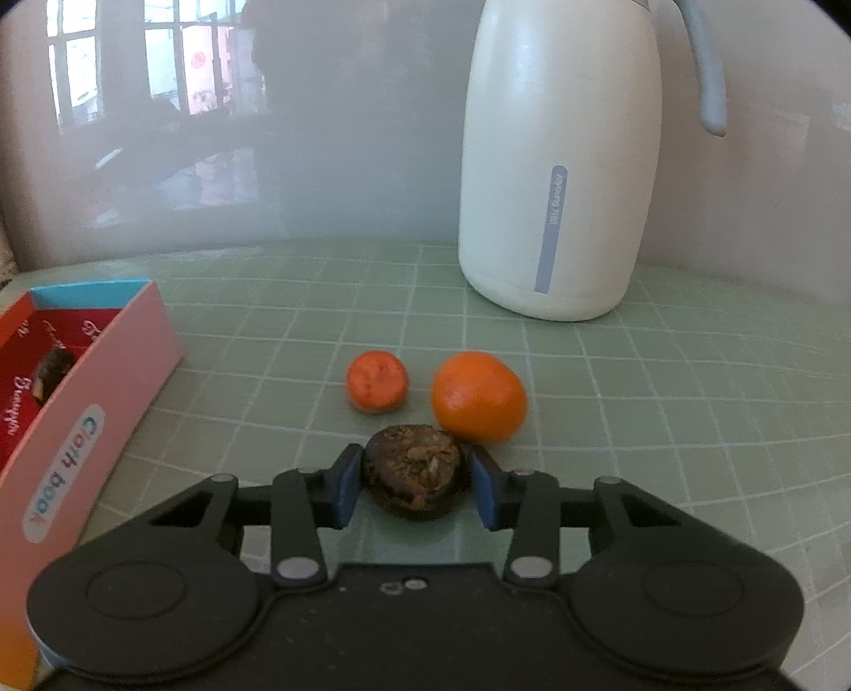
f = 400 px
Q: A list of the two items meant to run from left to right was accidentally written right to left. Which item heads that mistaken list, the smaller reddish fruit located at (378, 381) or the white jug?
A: the white jug
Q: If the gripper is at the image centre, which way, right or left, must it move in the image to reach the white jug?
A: right
